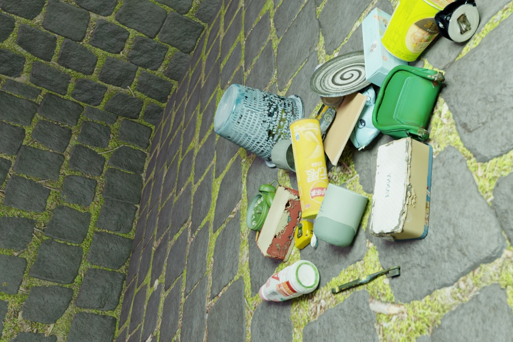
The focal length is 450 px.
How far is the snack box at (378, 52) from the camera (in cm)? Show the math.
Edge pixels: (375, 7), (380, 86)
Real span parallel to the image plane ≈ 16.2 cm
Span in the image = √((380 − 375)² + (86 − 7)²) = 79 px
Depth = focal length × real span ÷ span in the image = 450 × 16.2 ÷ 79 = 92.3 cm
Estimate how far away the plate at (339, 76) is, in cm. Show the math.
Edge pixels: (309, 84), (365, 68)
Real span parallel to the image plane ≈ 12.8 cm
Span in the image = √((365 − 309)² + (84 − 68)²) = 58 px
Depth = focal length × real span ÷ span in the image = 450 × 12.8 ÷ 58 = 99.3 cm
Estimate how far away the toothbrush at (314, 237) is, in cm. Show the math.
Edge pixels: (326, 158), (312, 247)
Real span parallel to the image plane ≈ 20.5 cm
Span in the image = √((326 − 312)² + (247 − 158)²) = 90 px
Depth = focal length × real span ÷ span in the image = 450 × 20.5 ÷ 90 = 102.5 cm
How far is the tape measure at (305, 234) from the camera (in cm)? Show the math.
Edge pixels: (304, 220), (302, 249)
Real span parallel to the image plane ≈ 6.6 cm
Span in the image = √((304 − 302)² + (249 − 220)²) = 29 px
Depth = focal length × real span ÷ span in the image = 450 × 6.6 ÷ 29 = 102.4 cm
